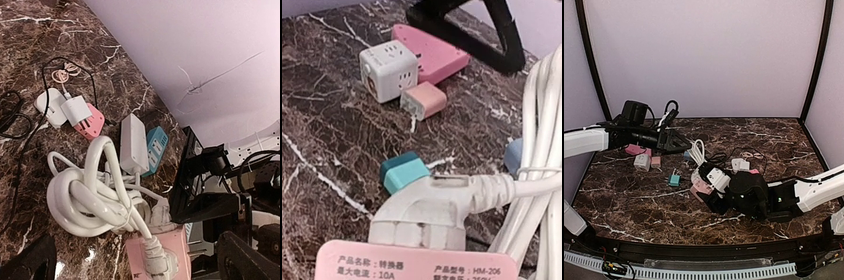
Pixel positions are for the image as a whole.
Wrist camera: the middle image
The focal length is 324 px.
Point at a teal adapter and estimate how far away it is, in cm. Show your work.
Pixel: (404, 169)
Edges: (381, 181), (422, 160)
Size in the image = sqrt((422 - 381)^2 + (181 - 160)^2) = 46 px
Real size ≈ 4.6 cm
Depth = focal length * real size / size in the image = 324 * 4.6 / 46 = 32.4 cm
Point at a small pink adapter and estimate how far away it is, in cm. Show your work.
Pixel: (424, 101)
Edges: (405, 109), (442, 90)
Size in the image = sqrt((442 - 405)^2 + (109 - 90)^2) = 42 px
Real size ≈ 5.3 cm
Depth = focal length * real size / size in the image = 324 * 5.3 / 42 = 40.9 cm
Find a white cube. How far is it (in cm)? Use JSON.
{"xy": [387, 68], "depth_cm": 37.2}
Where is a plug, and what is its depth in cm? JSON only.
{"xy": [429, 206], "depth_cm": 10.0}
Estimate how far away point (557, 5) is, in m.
0.567
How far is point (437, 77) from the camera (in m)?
0.450
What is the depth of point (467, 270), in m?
0.086
